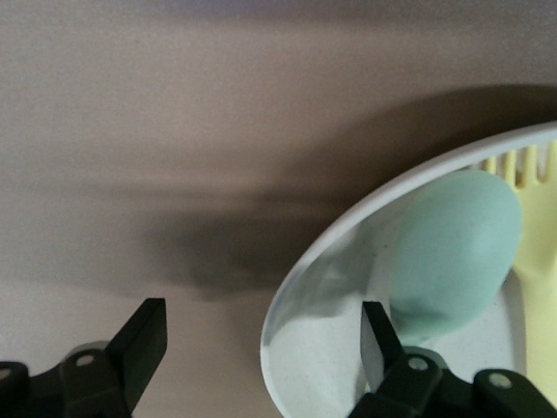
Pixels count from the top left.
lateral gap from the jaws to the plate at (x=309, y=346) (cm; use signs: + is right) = +1.9
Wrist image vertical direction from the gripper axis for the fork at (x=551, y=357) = down
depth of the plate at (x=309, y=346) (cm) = 17.4
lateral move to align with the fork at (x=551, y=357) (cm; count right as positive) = +11.8
